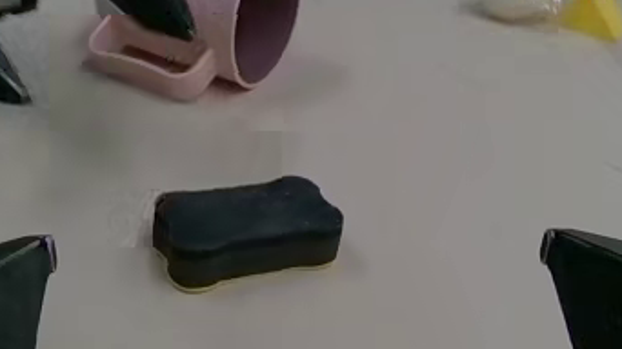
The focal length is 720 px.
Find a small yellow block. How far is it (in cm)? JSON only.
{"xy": [595, 13], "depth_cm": 55.8}
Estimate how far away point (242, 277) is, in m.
0.277
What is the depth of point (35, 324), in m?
0.096
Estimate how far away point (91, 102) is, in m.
0.374
